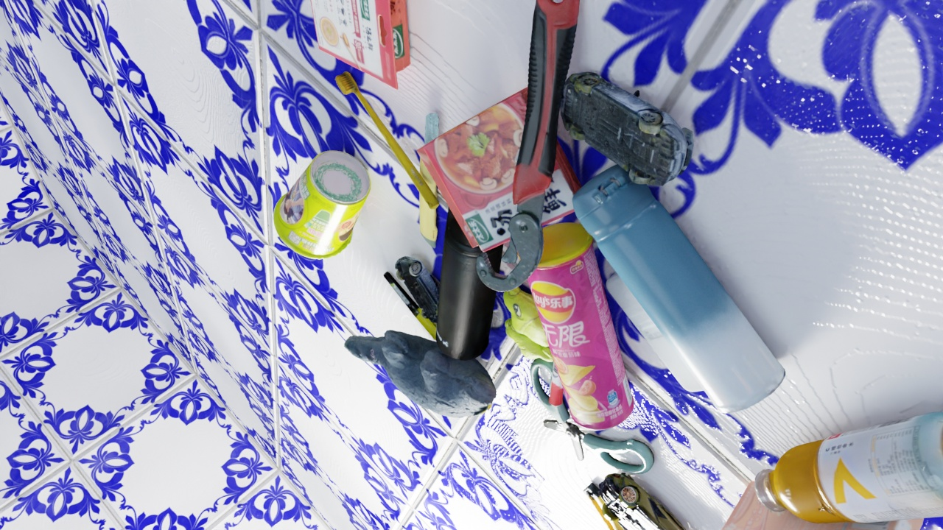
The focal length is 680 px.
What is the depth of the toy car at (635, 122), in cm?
52.2
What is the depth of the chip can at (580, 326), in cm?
67.3
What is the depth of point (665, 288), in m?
0.522
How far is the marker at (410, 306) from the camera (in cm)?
97.0
